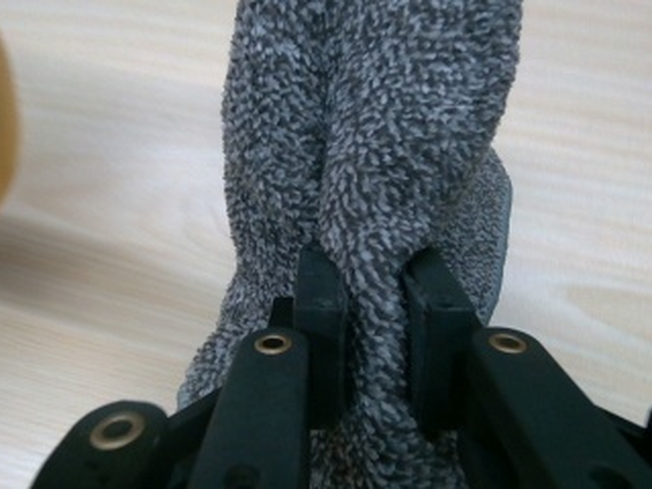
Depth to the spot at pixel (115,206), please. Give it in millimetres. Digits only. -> 204
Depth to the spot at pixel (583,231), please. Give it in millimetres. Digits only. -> 194
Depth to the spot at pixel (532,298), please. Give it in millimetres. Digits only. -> 182
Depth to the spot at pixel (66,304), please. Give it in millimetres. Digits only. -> 186
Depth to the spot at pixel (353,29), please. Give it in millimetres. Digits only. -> 85
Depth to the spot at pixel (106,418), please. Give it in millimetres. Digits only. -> 61
